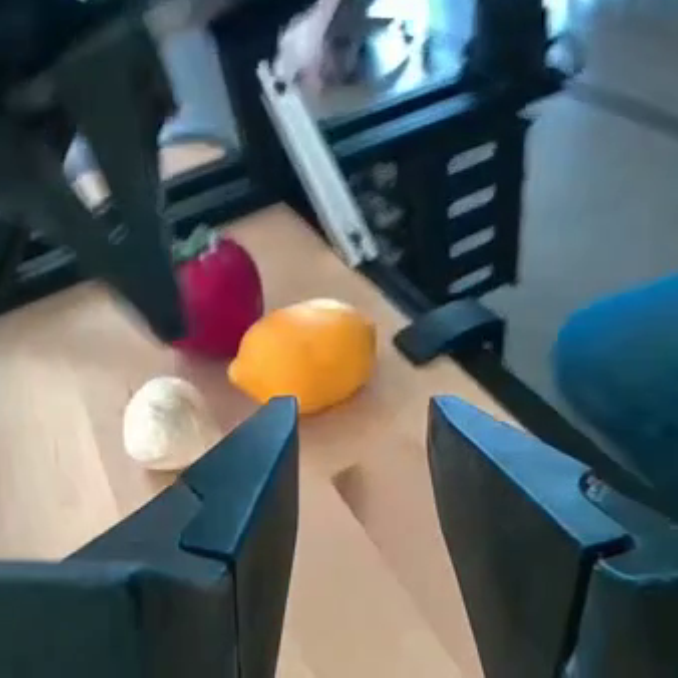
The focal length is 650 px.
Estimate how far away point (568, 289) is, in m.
1.327
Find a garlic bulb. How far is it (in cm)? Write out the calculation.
Pixel: (167, 422)
Opposite edges: (129, 454), (201, 396)
Size in the image = √((201 − 129)² + (454 − 396)²) = 92 px
Physical size ≈ 4.3 cm
Distance from the camera = focal length × physical size ÷ size in the image = 650 × 4.3 ÷ 92 = 30.4 cm
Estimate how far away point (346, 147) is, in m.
0.457
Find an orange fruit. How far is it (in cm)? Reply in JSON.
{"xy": [305, 354], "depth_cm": 30.9}
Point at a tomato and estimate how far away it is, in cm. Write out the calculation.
Pixel: (221, 285)
Opposite edges: (216, 360), (223, 238)
Size in the image = √((223 − 216)² + (360 − 238)²) = 122 px
Physical size ≈ 7.0 cm
Distance from the camera = focal length × physical size ÷ size in the image = 650 × 7.0 ÷ 122 = 37.3 cm
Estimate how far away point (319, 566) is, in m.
0.268
